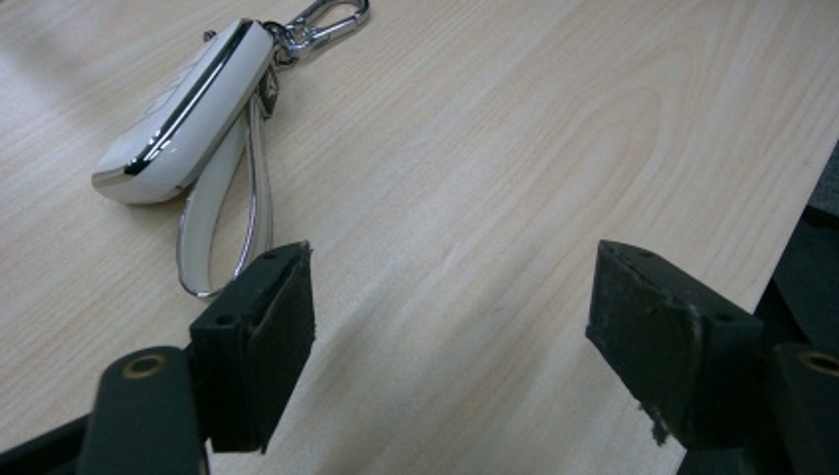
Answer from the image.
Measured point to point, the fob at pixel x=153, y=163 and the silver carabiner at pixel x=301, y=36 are 8.3 centimetres apart.
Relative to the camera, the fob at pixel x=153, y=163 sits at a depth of 11.7 centimetres.
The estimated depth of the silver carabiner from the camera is 16.9 centimetres.
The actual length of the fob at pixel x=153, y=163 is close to 7.0 centimetres.
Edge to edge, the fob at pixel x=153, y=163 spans 2.2 centimetres.
